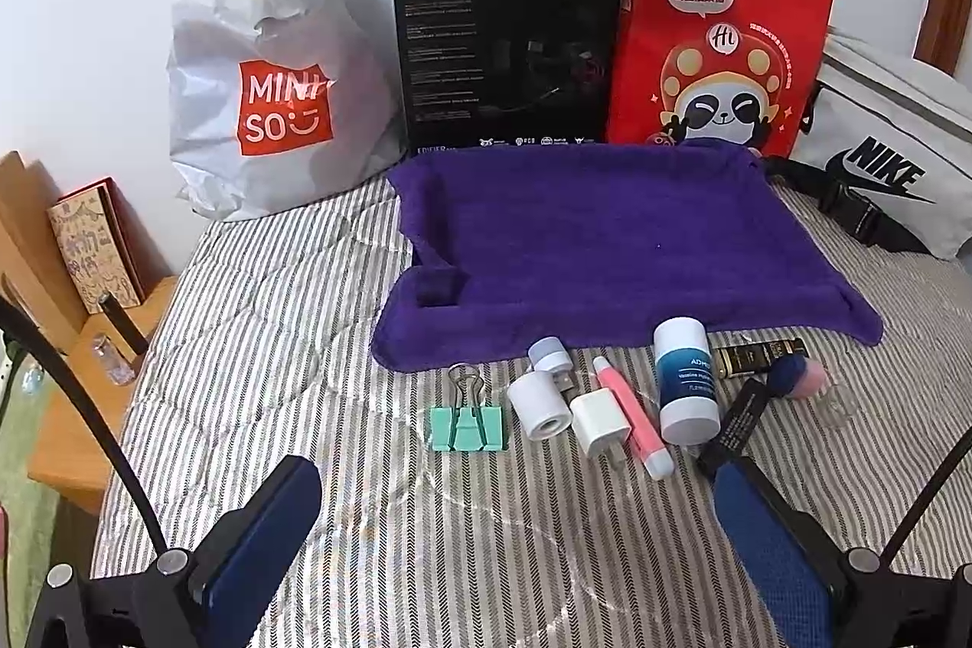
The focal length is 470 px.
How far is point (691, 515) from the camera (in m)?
0.24
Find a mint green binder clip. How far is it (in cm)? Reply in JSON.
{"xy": [468, 428], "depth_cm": 26.4}
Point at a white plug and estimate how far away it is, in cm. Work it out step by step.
Position in the image: (601, 424)
Opposite edges: (584, 394), (611, 449)
Size in the image = sqrt((611 - 584)**2 + (449 - 394)**2) = 61 px
Actual size ~ 3.5 cm
Distance = focal length * actual size / size in the image = 470 * 3.5 / 61 = 27.0 cm
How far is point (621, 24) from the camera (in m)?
0.37
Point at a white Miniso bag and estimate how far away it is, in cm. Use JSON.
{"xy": [275, 86], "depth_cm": 31.4}
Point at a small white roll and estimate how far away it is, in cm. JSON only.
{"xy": [540, 412], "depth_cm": 25.8}
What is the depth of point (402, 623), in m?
0.20
